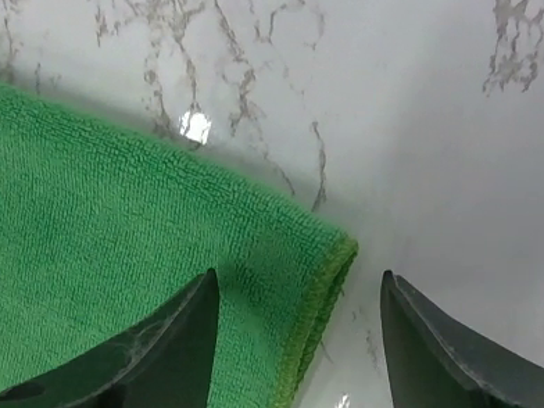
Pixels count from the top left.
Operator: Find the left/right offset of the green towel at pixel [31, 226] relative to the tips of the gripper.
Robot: left 0.081 meters
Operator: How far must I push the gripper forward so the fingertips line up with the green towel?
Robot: roughly 0.023 meters
